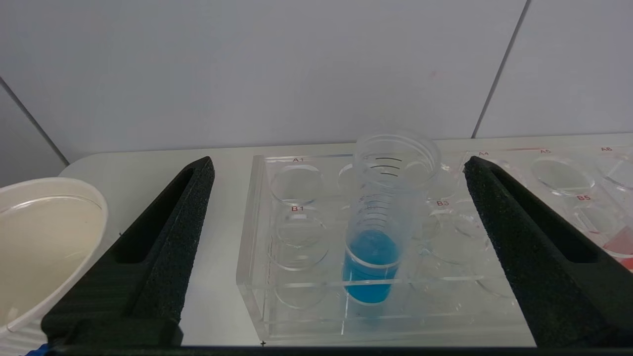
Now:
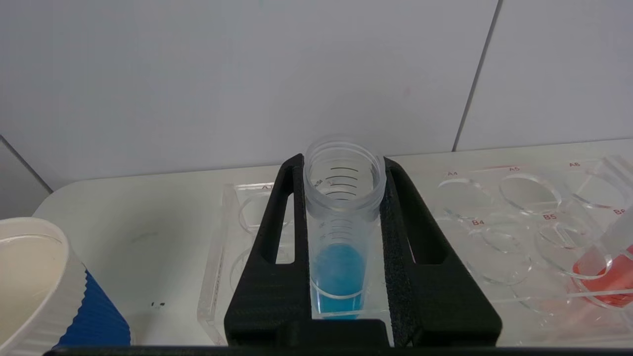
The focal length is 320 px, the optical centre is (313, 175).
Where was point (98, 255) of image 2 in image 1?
[121, 227]
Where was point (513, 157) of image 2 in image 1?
[542, 140]
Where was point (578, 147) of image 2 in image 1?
[608, 132]
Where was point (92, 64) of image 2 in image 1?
[120, 28]
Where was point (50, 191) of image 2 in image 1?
[67, 163]
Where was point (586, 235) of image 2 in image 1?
[621, 218]
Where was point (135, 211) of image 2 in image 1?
[157, 184]
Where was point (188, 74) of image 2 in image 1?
[218, 41]
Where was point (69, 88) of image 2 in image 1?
[94, 53]
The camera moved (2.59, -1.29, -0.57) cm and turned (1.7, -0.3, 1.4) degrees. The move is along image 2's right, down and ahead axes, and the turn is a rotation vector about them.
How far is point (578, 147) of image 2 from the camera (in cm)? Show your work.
Match in image 1: (608, 132)
Lens distortion: small
Without the rotation = (608, 132) rotated by (-1.7, 0.3, -1.4) degrees = (609, 134)
Parallax in x = 609 - 578 = 31 px
Pixels from centre = 609 - 313 = 296 px
Depth = (focal length * move right - pixels from centre * move ahead) / parallax = (320 * 2.59 - 296 * (-0.57)) / 31 = (828.8 - (-168.72)) / 31 = 997.52 / 31 = 32.2 cm
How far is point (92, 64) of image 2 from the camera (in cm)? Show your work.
Match in image 1: (120, 28)
Lens distortion: small
Without the rotation = (120, 28) rotated by (-1.7, 0.3, -1.4) degrees = (121, 44)
Parallax in x = 121 - 92 = 29 px
Pixels from centre = 121 - 313 = -192 px
Depth = (focal length * move right - pixels from centre * move ahead) / parallax = (320 * 2.59 - (-192) * (-0.57)) / 29 = (828.8 - 109.44) / 29 = 719.36 / 29 = 24.8 cm
